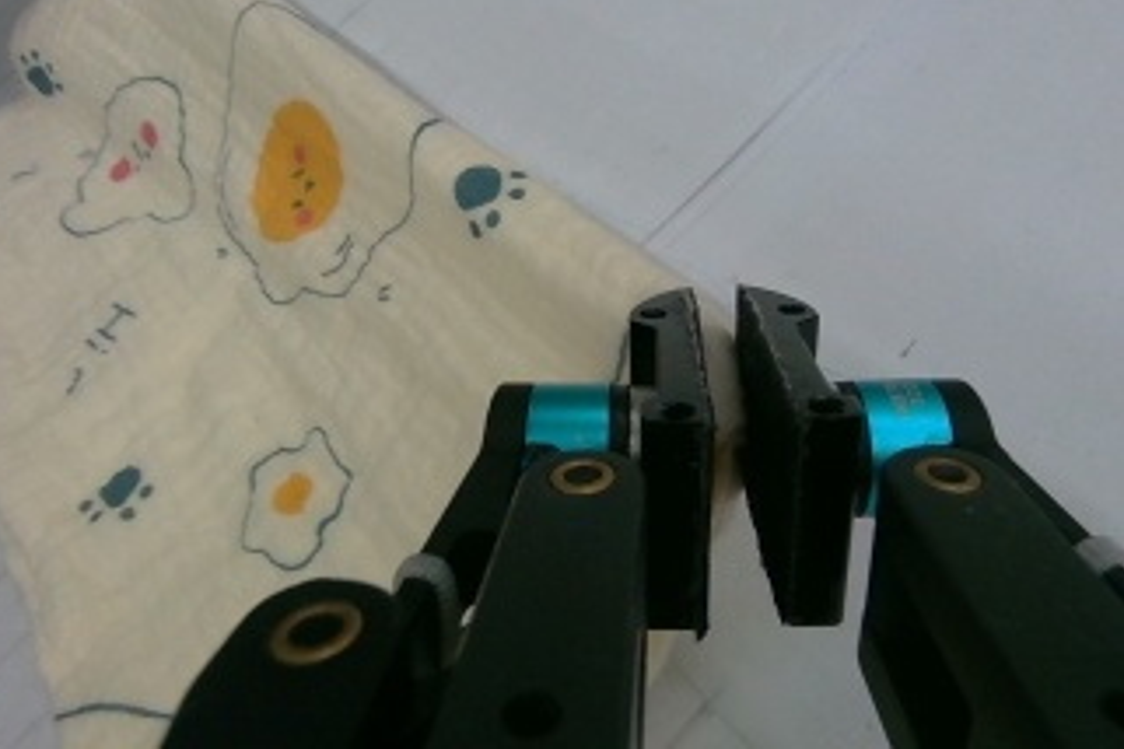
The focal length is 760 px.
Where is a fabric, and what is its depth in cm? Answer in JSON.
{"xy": [236, 274], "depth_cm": 20.2}
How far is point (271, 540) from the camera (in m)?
0.163
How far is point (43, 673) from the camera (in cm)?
16.1
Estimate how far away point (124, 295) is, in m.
0.206
